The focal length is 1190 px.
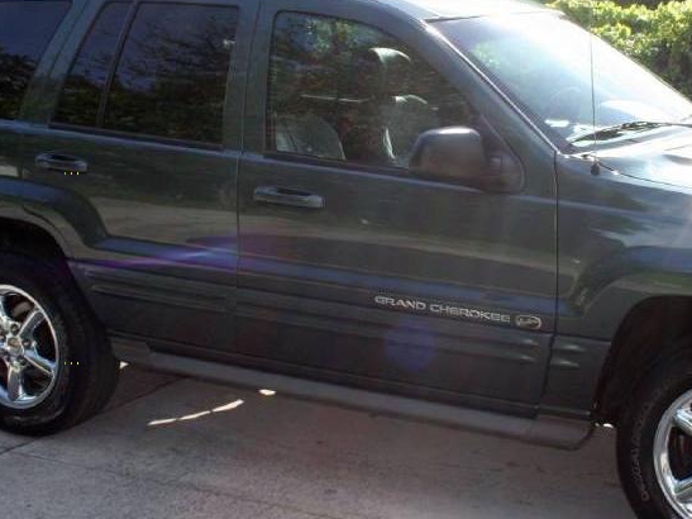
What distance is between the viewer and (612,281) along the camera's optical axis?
3.80 m

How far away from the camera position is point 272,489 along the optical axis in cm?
463

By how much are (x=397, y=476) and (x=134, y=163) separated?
5.26ft

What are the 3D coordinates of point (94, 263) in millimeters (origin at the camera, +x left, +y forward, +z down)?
(1009, 4934, 15)

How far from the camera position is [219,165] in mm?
4559

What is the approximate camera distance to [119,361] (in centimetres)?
517

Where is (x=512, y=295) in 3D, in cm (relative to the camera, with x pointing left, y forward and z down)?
(-56, 398, 12)

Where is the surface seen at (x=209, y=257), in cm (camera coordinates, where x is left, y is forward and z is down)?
(52, 462, -1)

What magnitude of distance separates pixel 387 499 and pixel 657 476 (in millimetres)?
1085

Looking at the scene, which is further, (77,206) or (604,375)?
(77,206)

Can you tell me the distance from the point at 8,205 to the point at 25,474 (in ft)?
3.61

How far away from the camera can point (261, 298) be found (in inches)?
177

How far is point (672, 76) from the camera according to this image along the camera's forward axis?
1149 centimetres

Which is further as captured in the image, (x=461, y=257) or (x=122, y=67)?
(x=122, y=67)

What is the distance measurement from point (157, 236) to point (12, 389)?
1080 mm

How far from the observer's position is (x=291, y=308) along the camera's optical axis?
4.43 m

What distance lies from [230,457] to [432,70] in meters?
1.85

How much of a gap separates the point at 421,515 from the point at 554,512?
1.61 feet

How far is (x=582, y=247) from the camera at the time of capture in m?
3.85

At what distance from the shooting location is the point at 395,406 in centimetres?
426

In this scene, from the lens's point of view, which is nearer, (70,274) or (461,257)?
(461,257)
